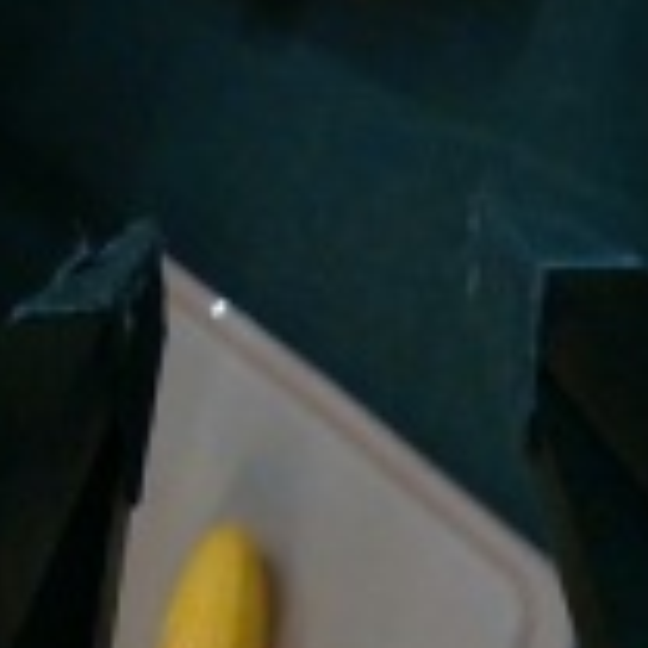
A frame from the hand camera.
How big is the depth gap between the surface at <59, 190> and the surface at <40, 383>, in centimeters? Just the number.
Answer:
33.0
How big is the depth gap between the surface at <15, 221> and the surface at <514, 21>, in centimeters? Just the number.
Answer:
6.3
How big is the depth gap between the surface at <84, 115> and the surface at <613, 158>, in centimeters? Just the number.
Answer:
7.0
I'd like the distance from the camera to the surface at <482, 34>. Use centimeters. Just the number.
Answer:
37.5
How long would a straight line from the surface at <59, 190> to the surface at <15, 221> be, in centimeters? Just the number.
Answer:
2.4
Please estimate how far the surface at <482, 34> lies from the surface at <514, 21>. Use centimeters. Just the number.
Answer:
1.2
